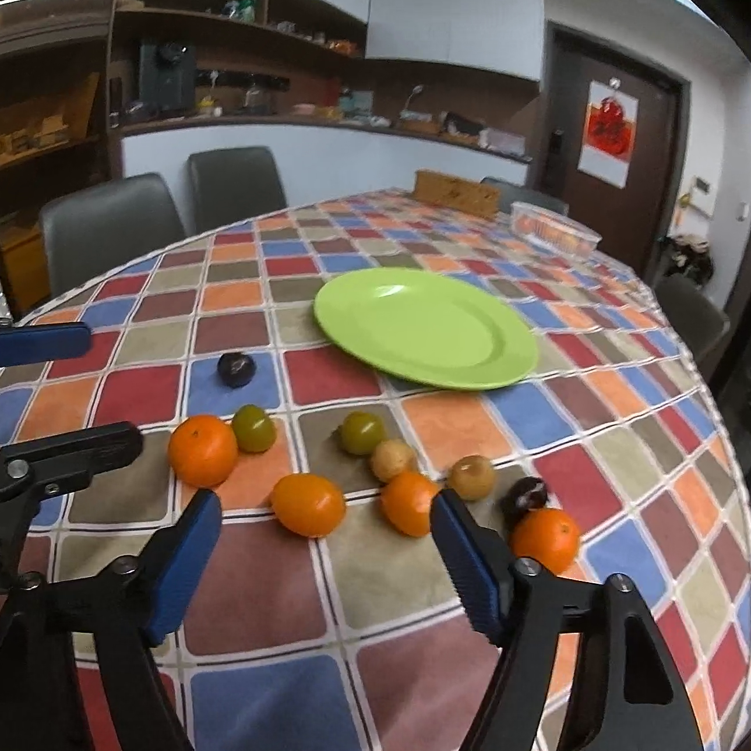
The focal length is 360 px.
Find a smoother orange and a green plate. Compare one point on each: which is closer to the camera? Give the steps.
Smoother orange: at (409, 494), depth ≈ 17.0 cm
Green plate: at (432, 328), depth ≈ 33.3 cm
Compare the depths: 17.0 < 33.3
Closer to the camera: smoother orange
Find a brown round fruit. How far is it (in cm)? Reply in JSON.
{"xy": [471, 476], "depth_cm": 18.3}
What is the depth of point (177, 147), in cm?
84.2
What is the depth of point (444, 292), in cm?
38.2
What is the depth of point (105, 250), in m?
0.700
